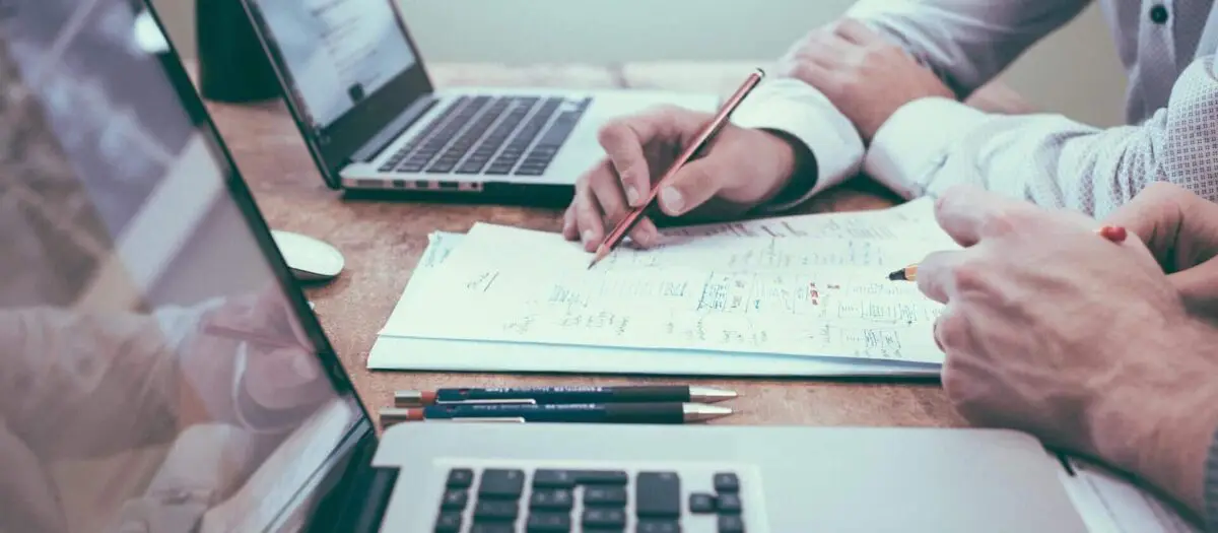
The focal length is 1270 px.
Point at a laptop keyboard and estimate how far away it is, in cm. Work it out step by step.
Position in the image: (491, 135)
Opposite edges: (379, 170), (591, 102)
Apparent span = sqrt((591 - 379)**2 + (170 - 102)**2) = 223 px
Real span ~ 13.5 cm
Distance = focal length * real span / apparent span = 1270 * 13.5 / 223 = 76.9 cm
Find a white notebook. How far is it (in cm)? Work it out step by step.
Position in the image: (675, 304)
Opposite edges: (388, 323), (933, 304)
Apparent span = sqrt((933 - 388)**2 + (323 - 304)**2) = 545 px
Real span ~ 24.0 cm
Distance = focal length * real span / apparent span = 1270 * 24.0 / 545 = 55.9 cm
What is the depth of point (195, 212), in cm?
42.0
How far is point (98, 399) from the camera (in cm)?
37.5
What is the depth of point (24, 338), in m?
0.361
